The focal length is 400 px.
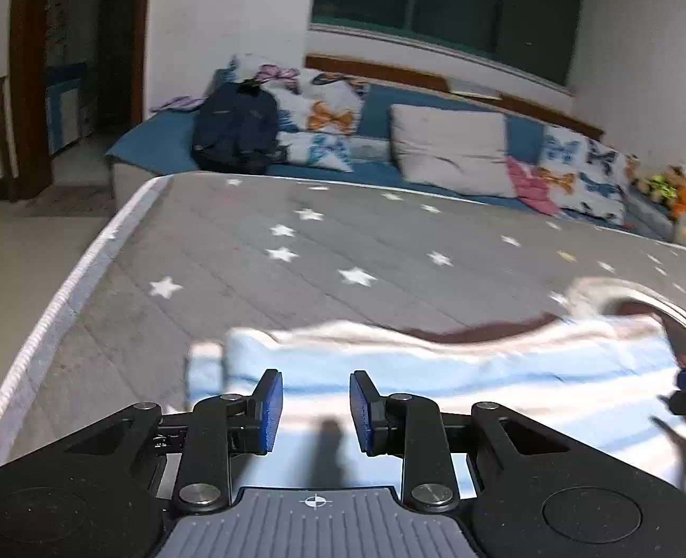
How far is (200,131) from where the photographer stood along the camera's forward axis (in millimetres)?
1259

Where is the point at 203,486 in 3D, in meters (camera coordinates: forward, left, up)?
(0.062, 0.025, -0.038)

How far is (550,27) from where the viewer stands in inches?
88.73

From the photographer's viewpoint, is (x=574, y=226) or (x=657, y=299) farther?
(x=574, y=226)

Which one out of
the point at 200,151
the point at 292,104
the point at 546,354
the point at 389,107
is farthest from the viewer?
the point at 389,107

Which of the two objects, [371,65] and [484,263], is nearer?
[484,263]

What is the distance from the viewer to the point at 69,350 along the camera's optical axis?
207 mm

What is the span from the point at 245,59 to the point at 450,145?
98.1 centimetres

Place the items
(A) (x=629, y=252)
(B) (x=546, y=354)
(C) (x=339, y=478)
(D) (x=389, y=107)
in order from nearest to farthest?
(C) (x=339, y=478)
(B) (x=546, y=354)
(A) (x=629, y=252)
(D) (x=389, y=107)

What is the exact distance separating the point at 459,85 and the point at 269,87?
108.5 centimetres

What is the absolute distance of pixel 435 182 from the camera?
1.635 meters

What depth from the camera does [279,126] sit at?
4.693 ft

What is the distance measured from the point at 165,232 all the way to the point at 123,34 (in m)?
3.477

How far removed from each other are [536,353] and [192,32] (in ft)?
6.355

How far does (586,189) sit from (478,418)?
2168 millimetres

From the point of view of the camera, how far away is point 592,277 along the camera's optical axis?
426 mm

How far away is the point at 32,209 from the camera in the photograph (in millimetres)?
1673

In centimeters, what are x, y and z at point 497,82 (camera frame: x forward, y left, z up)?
(236.0, -108.2, 135.3)

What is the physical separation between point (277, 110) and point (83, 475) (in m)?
1.526

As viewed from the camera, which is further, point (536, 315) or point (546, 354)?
point (536, 315)

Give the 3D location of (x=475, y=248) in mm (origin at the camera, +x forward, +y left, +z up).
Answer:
(424, -147, 34)

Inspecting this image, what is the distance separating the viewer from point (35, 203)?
1725 millimetres

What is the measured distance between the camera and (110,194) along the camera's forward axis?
6.211 ft
